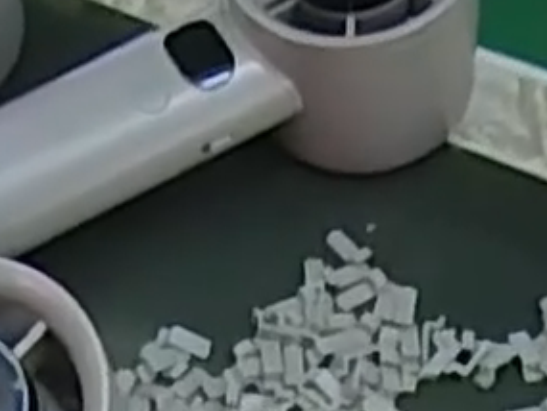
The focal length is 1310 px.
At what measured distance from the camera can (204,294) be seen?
0.984 feet

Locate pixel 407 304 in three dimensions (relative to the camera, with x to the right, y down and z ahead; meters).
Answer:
(0.031, 0.023, 0.302)

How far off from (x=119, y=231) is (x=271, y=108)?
0.046 metres

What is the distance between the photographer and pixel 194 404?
11.10 inches

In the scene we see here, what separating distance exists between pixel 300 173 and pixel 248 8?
5.0cm

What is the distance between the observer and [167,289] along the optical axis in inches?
11.81

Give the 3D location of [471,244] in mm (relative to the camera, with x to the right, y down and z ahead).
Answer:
(47, 9, 316)

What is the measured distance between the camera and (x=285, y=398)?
0.285m

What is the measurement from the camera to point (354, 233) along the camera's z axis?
1.034 feet

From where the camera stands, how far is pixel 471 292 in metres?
0.306

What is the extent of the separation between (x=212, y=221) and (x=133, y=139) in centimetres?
3.5

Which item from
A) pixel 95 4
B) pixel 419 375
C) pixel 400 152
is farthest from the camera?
pixel 95 4

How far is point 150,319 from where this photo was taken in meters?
0.296

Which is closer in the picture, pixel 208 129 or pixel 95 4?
pixel 208 129

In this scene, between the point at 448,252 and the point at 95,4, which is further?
the point at 95,4

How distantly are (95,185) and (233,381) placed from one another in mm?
53

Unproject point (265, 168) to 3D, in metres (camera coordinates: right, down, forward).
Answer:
(-0.002, -0.009, 0.323)

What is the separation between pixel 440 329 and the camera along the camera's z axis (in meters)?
0.298

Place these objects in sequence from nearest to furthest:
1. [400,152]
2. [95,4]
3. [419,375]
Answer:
[419,375], [400,152], [95,4]

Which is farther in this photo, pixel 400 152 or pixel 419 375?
pixel 400 152

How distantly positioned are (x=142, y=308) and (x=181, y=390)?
2.3cm

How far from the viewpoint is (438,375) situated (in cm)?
29.1
